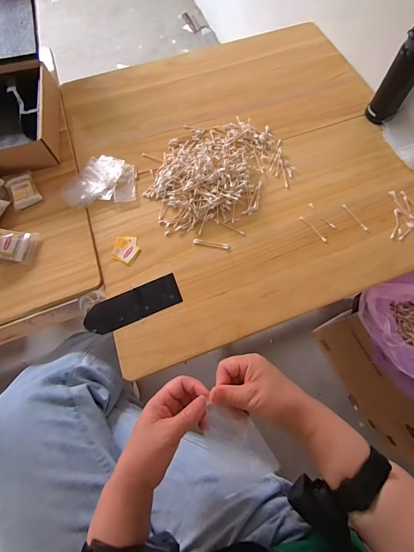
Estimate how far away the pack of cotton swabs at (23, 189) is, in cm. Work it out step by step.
Endpoints: (17, 175), (30, 207)
Physical size ≈ 7.4 cm
Size in pixels = √((30 - 17)² + (207 - 175)²) = 35 px
Focal length ≈ 300 px
Depth = focal length × physical size / size in pixels = 300 × 7.4 / 35 = 63.4 cm
